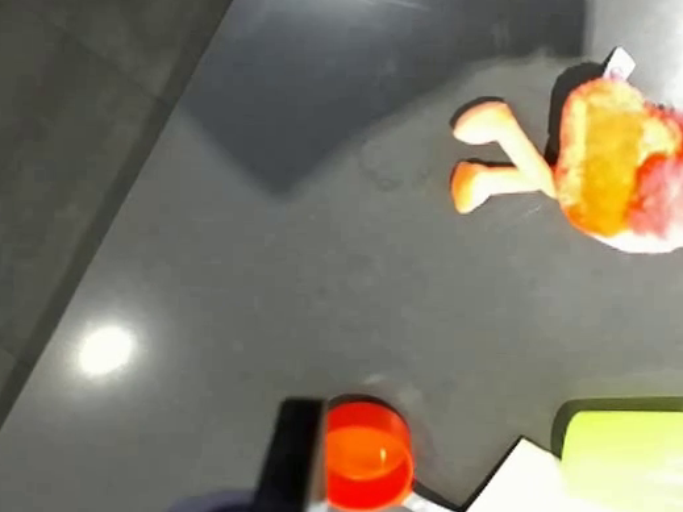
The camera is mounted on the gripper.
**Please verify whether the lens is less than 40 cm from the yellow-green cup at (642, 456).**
no

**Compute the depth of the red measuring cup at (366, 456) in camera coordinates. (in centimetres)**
67.6 cm

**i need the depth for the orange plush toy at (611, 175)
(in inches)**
20.7 in

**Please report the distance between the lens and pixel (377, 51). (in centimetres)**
62.2 cm

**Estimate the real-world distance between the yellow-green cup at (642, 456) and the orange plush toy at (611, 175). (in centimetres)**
18.1 cm

